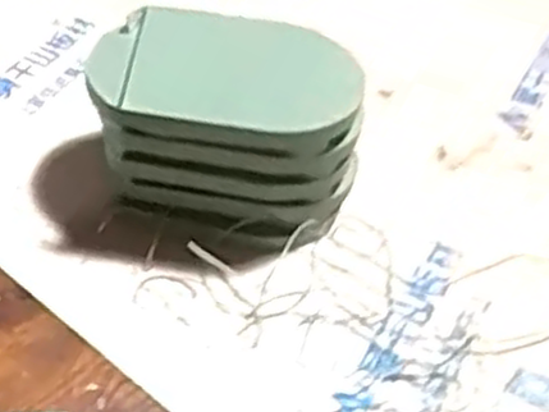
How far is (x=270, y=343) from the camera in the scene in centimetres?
69.0

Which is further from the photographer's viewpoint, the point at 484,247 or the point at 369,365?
the point at 484,247

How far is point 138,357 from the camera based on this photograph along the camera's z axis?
658 mm

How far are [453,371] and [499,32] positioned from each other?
1.464 ft

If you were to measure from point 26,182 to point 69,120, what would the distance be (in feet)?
0.369

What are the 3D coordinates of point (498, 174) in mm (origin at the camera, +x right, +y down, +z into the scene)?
(186, -25, 874)

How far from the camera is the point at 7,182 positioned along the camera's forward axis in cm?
76.4

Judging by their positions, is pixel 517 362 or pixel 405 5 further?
pixel 405 5

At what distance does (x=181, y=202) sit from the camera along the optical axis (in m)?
0.743

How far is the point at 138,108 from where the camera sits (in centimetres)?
67.1

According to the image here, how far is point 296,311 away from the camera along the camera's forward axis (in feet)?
2.337

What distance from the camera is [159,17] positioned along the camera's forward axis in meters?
0.765

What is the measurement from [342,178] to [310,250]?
6.1 cm

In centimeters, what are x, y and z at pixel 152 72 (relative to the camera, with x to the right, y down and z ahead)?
(-9.2, -10.2, 72.0)

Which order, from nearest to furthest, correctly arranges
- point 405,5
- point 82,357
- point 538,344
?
point 82,357 < point 538,344 < point 405,5

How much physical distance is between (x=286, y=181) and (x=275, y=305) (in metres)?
0.092

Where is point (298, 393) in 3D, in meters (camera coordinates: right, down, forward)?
(0.016, 0.128, 0.654)

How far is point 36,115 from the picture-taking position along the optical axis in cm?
85.8

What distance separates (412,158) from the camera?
877mm

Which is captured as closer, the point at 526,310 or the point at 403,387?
the point at 403,387

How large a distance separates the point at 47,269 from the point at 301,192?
0.201m

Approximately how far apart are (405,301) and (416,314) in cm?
1.4

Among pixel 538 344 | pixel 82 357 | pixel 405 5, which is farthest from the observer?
pixel 405 5
